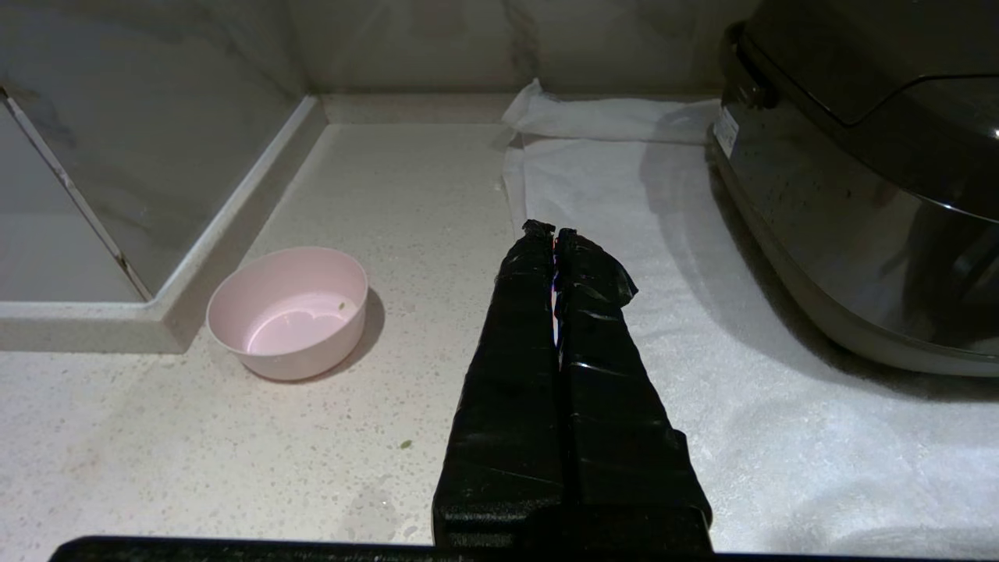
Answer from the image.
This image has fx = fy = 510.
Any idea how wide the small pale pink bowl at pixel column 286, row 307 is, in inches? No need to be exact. Approximately 5 inches.
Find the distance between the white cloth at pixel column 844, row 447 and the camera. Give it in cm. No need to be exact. Approximately 33 centimetres.
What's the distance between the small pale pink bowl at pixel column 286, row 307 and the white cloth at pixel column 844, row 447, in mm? Approximately 426 millimetres.
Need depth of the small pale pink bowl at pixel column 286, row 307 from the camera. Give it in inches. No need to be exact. Approximately 17 inches.
